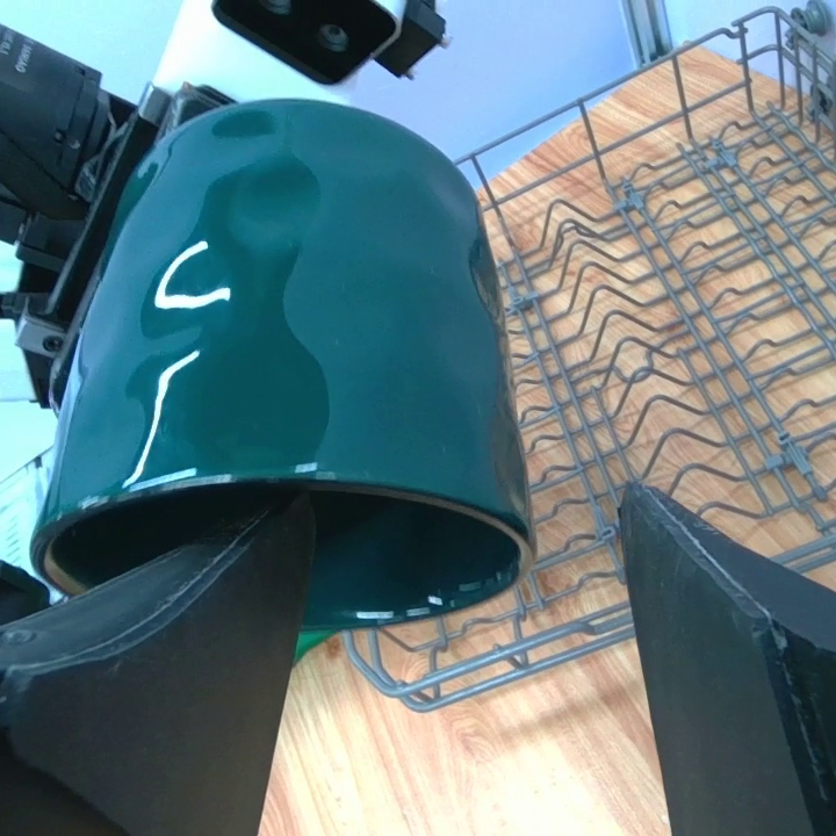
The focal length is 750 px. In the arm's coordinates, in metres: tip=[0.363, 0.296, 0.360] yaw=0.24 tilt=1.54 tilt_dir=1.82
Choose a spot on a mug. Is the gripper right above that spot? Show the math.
Mug: at (275, 348)
Where the gripper would land: (464, 501)
Gap right in the picture ~ -0.012 m
Gap up in the picture ~ 0.001 m
Picture right, in the arm's axes = (cos(yaw), sin(yaw)) = (cos(0.24), sin(0.24)) = (0.971, 0.238)
Picture up, in the arm's axes = (-sin(yaw), cos(yaw)) = (-0.238, 0.971)
Move = gap right * picture right + gap up * picture up = -0.012 * (0.971, 0.238) + 0.001 * (-0.238, 0.971) = (-0.012, -0.002) m
Goal = tip + move = (0.363, 0.296) + (-0.012, -0.002) = (0.351, 0.294) m
Distance to move = sqrt((-0.012)**2 + (-0.002)**2) = 0.012 m
Lined up (within 0.02 m)? 0.012 < 0.02, so yes
